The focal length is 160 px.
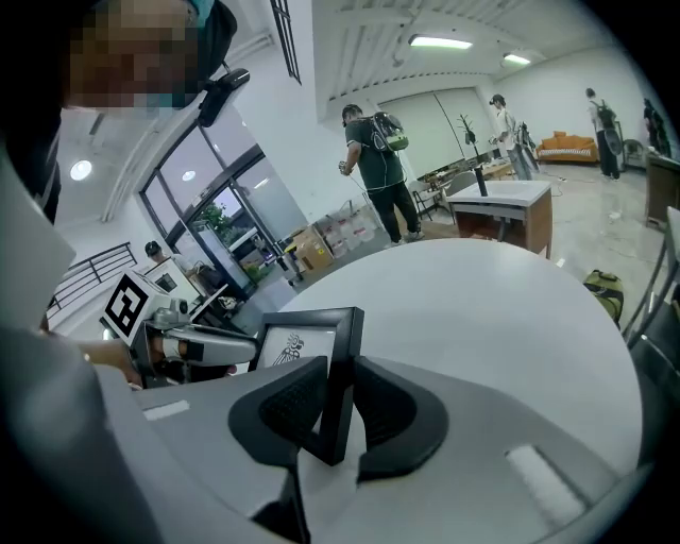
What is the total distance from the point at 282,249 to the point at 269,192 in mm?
1295

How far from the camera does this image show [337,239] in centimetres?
277.2

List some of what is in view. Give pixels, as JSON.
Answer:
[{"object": "desk", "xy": [504, 207]}]

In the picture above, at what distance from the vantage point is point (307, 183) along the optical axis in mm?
2793

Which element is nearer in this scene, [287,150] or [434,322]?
[434,322]

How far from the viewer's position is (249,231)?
3.71 meters

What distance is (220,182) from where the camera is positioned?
107.23 inches

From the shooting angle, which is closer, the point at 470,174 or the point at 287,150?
the point at 470,174

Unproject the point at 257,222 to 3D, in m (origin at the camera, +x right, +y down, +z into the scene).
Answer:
(-1.836, -1.236, 3.285)

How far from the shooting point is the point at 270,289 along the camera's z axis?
3.61m

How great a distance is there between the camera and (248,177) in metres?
2.88

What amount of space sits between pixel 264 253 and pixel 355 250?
2788 mm

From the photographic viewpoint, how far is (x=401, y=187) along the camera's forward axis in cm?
151.0

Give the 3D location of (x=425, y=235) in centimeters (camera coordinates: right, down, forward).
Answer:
(115.2, -56.5, 196.5)

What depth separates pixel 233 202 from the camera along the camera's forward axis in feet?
10.37

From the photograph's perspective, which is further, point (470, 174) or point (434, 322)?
point (470, 174)

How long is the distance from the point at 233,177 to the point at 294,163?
145.5 cm

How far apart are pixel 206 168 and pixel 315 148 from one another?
2.54 meters
